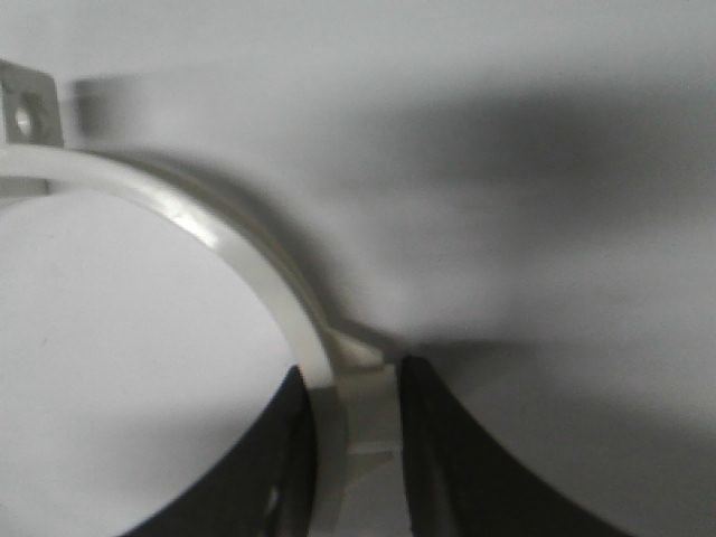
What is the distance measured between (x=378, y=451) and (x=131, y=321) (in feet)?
0.210

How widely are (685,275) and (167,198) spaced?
0.339 feet

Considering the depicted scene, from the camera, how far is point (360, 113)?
0.117 meters

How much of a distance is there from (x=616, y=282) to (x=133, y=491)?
0.397 feet

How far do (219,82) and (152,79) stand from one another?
0.049 feet

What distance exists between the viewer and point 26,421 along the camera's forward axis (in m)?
0.133

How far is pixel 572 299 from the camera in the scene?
0.117 metres

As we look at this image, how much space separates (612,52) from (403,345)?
0.073 metres

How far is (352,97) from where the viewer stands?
0.117 meters

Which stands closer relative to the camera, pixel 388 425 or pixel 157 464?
pixel 388 425

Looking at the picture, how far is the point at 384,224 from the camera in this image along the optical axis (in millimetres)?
119

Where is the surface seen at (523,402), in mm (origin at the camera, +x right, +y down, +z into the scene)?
(37, 32, 121)

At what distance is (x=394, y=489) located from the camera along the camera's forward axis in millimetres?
95

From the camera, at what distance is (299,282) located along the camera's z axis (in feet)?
0.364

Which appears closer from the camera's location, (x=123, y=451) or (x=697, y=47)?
(x=697, y=47)

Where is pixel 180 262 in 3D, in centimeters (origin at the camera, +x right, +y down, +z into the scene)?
(-3.9, 0.2, 12.4)

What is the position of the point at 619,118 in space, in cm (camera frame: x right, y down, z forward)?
(5.3, -2.8, 11.2)

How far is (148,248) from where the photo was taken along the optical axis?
125mm

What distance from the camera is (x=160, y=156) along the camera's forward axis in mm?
123

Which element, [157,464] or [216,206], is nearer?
[216,206]

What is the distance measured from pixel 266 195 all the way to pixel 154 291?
3.4 centimetres
